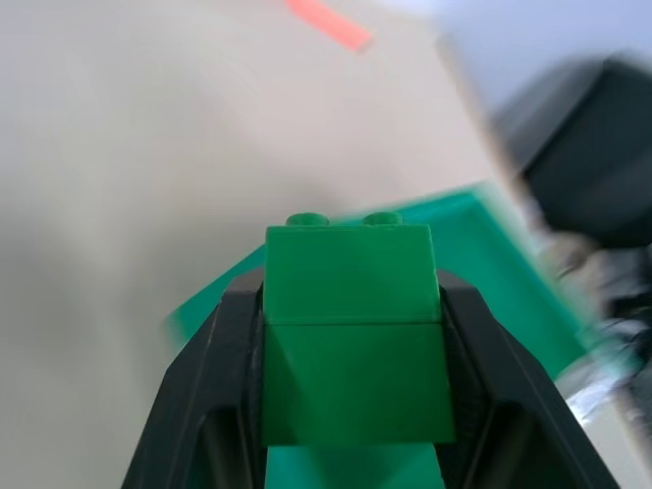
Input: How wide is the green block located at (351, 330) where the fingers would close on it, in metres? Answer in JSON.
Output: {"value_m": 0.020}
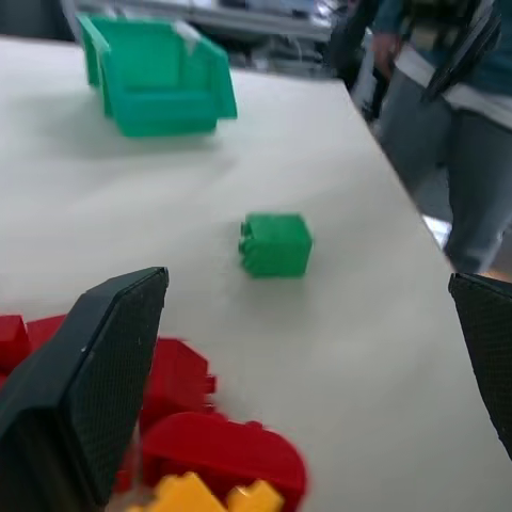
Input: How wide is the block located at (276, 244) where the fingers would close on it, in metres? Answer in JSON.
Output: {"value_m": 0.048}
